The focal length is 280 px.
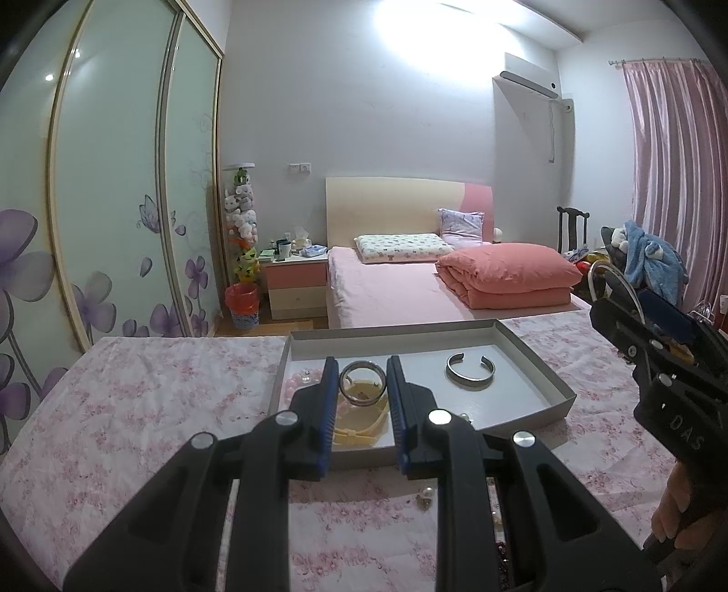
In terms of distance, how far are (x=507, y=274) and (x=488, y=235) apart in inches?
50.88

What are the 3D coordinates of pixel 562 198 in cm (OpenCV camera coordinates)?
(220.2, -109.0, 238.1)

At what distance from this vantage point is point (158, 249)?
1.130 metres

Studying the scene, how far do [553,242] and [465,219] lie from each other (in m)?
1.320

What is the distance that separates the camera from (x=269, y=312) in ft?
6.779

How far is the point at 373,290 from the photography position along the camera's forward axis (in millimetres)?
1418

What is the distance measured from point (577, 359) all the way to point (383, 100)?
7.408ft

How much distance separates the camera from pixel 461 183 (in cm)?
212.9

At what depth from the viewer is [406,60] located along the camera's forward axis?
171.5cm

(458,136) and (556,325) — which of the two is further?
(458,136)

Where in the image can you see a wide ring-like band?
[363, 385]

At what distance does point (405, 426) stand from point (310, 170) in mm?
2195

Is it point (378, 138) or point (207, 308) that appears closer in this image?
point (207, 308)

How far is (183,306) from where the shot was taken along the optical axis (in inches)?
52.83

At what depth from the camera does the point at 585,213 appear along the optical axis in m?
1.940

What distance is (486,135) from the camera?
205.2 centimetres

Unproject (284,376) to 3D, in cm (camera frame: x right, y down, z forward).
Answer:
(-9.4, 9.5, 31.8)

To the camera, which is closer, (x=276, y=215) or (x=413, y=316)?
(x=413, y=316)
